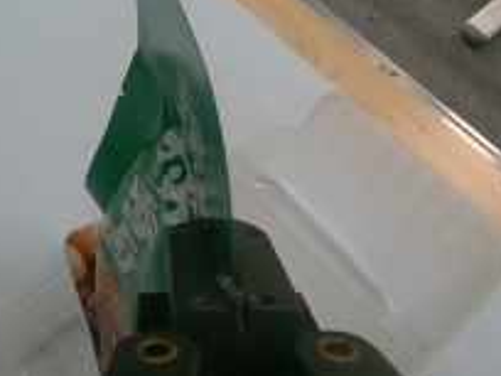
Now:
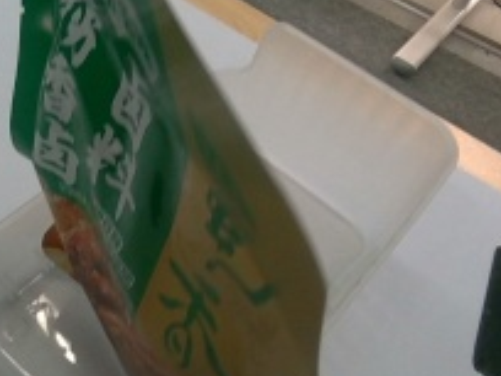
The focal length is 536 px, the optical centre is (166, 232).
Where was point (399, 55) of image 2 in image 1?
[472, 21]
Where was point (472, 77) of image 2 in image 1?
out of view
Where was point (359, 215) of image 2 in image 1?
[396, 290]
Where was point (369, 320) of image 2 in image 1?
out of view
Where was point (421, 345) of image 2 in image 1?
out of view
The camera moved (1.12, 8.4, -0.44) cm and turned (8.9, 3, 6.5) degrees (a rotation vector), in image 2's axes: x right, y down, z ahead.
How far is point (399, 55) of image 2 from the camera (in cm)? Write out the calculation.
Same point in image 1: (472, 21)
Lens distortion: small
Corrected for the turn = (472, 21) rotated by (-8.9, -3, -6.5) degrees = (403, 88)
Disparity in y = 88 - 55 = 33 px
Pixels from centre = 88 - 232 = -144 px
Depth = (focal length * move down - pixels from centre * move ahead) / disparity = (536 * 8.4 - (-144) * (-0.44)) / 33 = (4502.4 - 63.36) / 33 = 4439.04 / 33 = 134.5 cm
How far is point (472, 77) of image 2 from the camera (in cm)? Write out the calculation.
Same point in image 1: out of view, so can't triangulate
Depth by eye ≈ 139.8 cm
